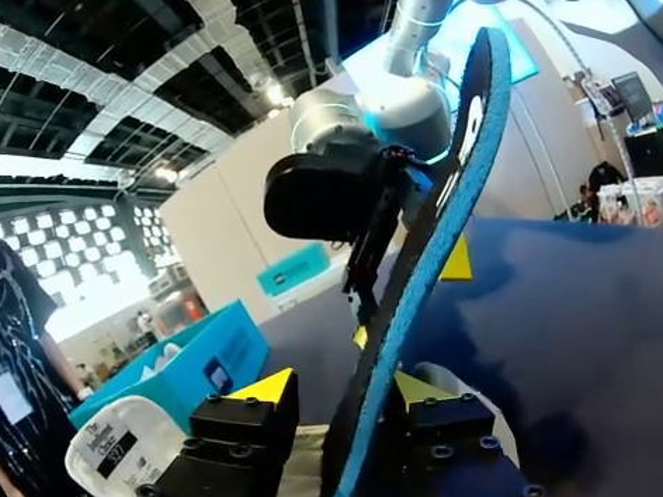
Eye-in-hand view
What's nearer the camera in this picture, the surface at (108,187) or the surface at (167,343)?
surface at (167,343)

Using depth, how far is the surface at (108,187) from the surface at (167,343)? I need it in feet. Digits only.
29.4

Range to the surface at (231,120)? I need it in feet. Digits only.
23.5

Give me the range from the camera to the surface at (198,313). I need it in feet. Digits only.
12.2

